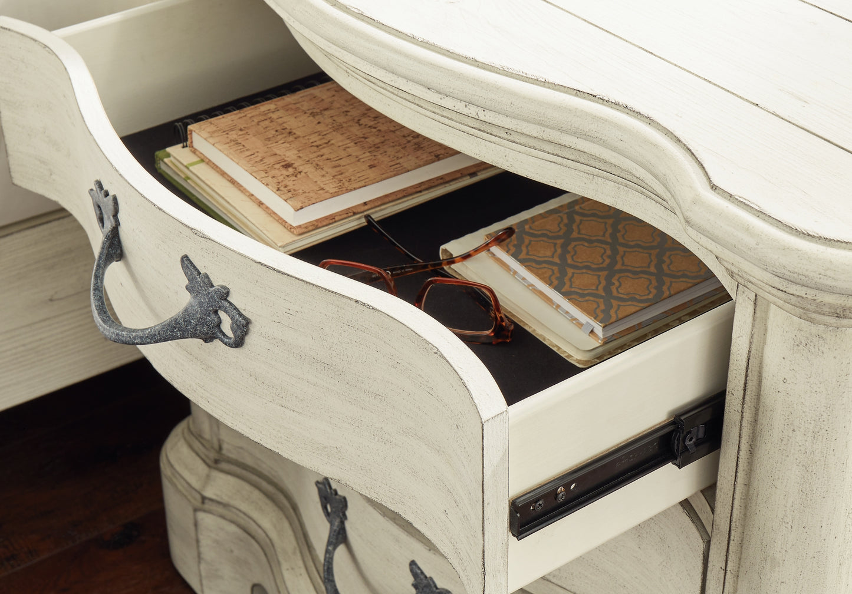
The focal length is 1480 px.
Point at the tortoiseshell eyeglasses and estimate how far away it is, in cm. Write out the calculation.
Pixel: (440, 290)
Edge pixels: (325, 260), (512, 324)
Apparent span = sqrt((512 - 325)**2 + (324 - 260)**2) = 198 px
True span ~ 13.2 cm
Depth = focal length * true span / apparent span = 1480 * 13.2 / 198 = 98.7 cm
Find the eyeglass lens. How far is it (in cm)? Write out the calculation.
Pixel: (459, 307)
Edge pixels: (425, 295), (493, 320)
Apparent span = sqrt((493 - 425)**2 + (320 - 295)**2) = 72 px
True span ~ 4.8 cm
Depth = focal length * true span / apparent span = 1480 * 4.8 / 72 = 98.7 cm
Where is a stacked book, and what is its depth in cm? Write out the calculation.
Pixel: (309, 166)
Edge pixels: (158, 168), (496, 168)
Apparent span = 496 - 158 = 338 px
True span ~ 25.1 cm
Depth = focal length * true span / apparent span = 1480 * 25.1 / 338 = 109.9 cm
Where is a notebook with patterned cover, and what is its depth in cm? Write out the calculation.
Pixel: (605, 267)
Edge pixels: (492, 248), (719, 293)
Apparent span = sqrt((719 - 492)**2 + (293 - 248)**2) = 231 px
True span ~ 15.2 cm
Depth = focal length * true span / apparent span = 1480 * 15.2 / 231 = 97.4 cm
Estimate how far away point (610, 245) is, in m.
1.00
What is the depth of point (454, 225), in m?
1.08
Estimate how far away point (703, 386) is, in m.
0.85
